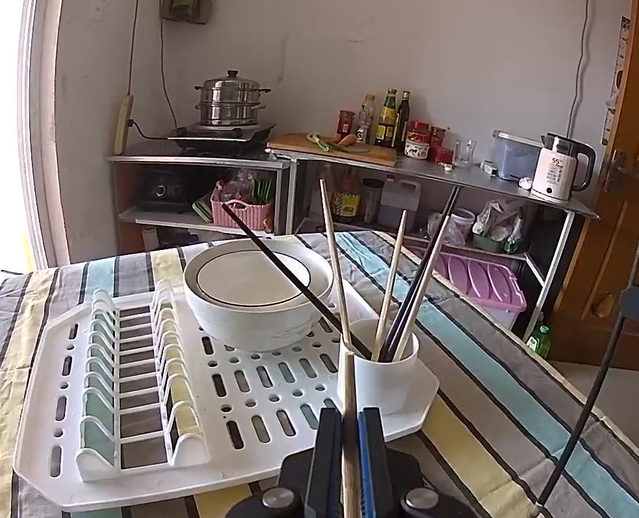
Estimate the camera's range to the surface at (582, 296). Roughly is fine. Roughly 142 centimeters.
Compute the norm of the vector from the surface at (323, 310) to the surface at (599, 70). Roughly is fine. Just about 188 centimeters.
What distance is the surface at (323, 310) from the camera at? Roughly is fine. Looks like 33 centimeters.
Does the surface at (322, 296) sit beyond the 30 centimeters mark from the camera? yes
